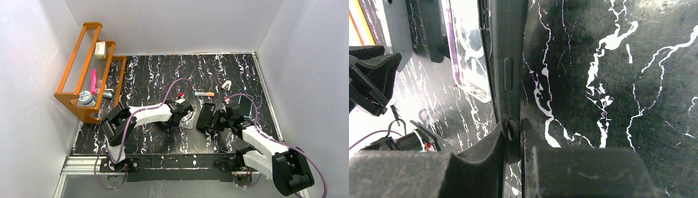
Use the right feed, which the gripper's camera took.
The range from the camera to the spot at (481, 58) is 7.9in.
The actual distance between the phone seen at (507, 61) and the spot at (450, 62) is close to 7.7in.
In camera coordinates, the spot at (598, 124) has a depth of 5.3in.
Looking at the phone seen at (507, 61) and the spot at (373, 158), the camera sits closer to the spot at (373, 158).
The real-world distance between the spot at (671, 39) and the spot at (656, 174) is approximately 3.4in.
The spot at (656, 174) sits 4.6in from the camera.
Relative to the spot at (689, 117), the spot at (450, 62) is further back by 5.9in.
